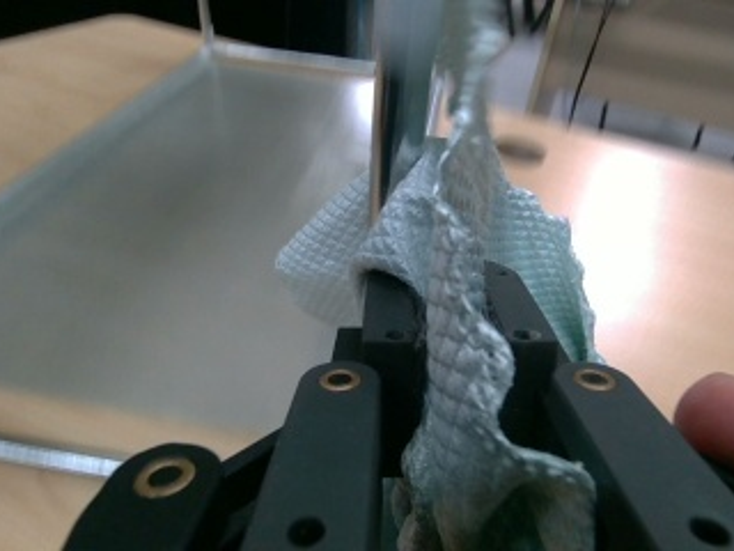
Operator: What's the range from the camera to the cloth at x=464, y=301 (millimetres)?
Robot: about 76 mm
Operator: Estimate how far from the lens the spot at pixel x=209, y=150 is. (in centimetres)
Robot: about 40.0 cm
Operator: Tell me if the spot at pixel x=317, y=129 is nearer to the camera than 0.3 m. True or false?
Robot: false
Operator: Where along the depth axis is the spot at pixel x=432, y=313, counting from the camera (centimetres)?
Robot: about 8.2 cm
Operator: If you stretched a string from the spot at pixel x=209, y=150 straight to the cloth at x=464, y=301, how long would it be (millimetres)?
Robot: about 366 mm
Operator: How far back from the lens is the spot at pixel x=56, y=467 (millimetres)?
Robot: about 200 mm
